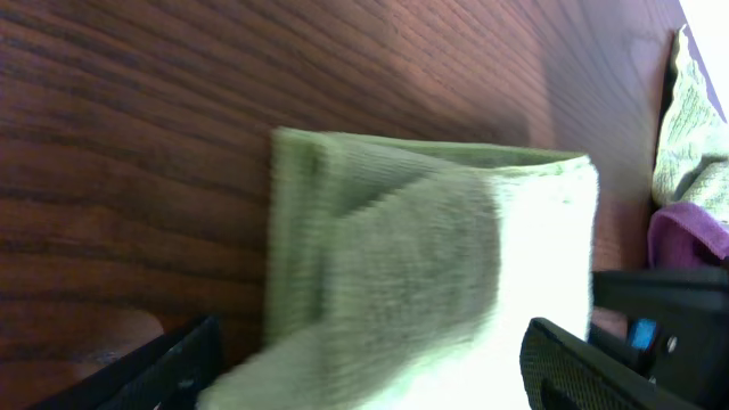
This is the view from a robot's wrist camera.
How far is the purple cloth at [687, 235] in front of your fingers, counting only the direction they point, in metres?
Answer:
0.220 metres
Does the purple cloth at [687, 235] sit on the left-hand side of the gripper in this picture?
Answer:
no
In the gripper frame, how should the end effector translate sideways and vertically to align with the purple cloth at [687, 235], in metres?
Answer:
right: 0.294 metres; down: 0.100 metres
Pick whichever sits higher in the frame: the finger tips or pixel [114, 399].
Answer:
the finger tips
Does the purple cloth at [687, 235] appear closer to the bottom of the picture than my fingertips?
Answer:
no
